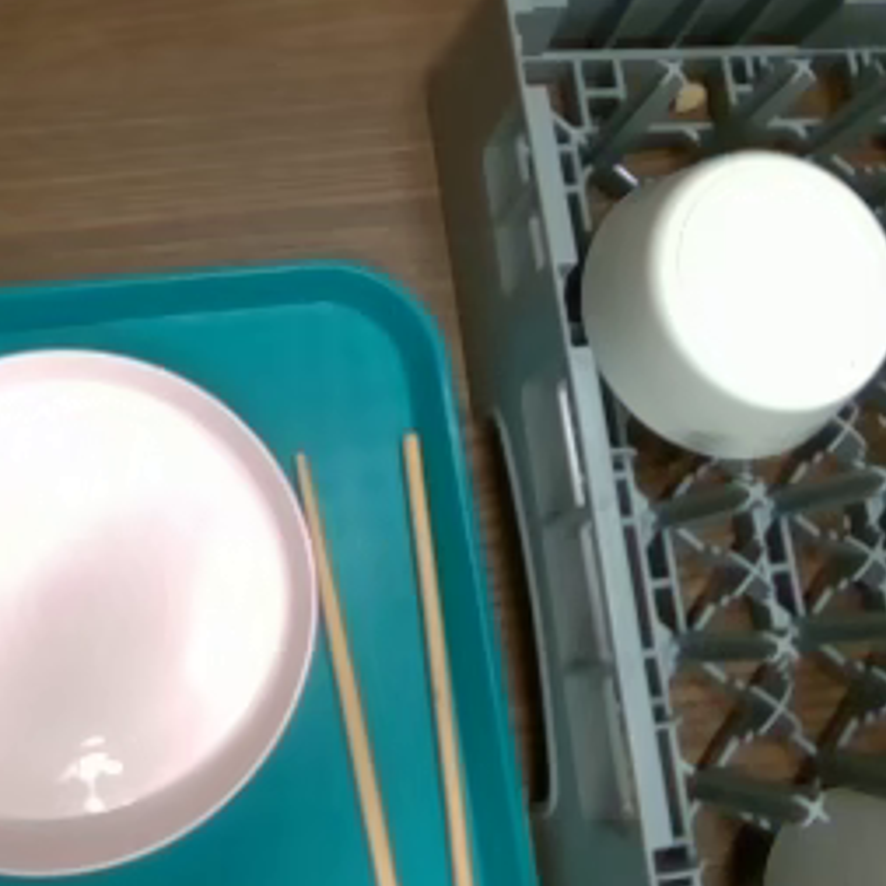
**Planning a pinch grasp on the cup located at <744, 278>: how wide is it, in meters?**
0.113 m

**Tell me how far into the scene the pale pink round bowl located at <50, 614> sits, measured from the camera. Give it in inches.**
16.8 in

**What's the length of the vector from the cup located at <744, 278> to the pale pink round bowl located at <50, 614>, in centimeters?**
28.2 cm

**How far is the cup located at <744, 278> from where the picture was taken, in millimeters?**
402 mm

